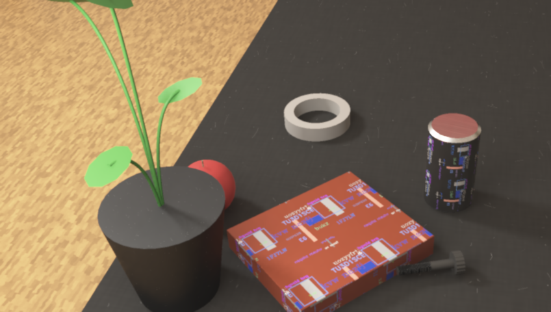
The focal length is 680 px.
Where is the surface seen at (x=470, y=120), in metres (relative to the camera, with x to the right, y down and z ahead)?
(0.252, -0.046, 0.883)

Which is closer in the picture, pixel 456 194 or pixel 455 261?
pixel 455 261

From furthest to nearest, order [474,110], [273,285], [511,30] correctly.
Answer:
[511,30] > [474,110] > [273,285]

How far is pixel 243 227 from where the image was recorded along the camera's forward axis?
0.883 meters

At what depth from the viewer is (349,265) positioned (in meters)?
0.815

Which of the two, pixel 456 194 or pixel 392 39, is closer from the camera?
pixel 456 194

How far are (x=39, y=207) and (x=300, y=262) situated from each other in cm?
142.6

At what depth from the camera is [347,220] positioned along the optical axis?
0.881m

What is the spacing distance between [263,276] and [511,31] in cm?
79.9

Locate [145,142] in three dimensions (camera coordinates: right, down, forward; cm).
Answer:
(-13.8, -1.5, 72.5)

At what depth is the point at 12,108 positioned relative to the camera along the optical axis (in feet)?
8.324

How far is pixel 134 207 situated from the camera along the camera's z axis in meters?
0.777

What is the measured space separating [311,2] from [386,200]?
0.740 meters

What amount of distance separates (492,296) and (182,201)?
0.377 m

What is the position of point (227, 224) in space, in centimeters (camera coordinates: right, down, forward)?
(-6.6, 9.4, 93.9)

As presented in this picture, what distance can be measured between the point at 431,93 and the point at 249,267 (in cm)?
50.1

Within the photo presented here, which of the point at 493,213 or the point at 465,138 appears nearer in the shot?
the point at 465,138

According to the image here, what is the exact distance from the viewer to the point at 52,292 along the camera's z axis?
5.774 ft

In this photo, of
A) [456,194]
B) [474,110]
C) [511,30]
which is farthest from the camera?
[511,30]

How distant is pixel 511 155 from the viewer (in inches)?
40.04

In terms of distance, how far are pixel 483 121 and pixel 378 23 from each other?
401 mm

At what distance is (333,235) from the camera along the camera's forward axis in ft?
2.818

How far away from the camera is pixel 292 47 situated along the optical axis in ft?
4.445
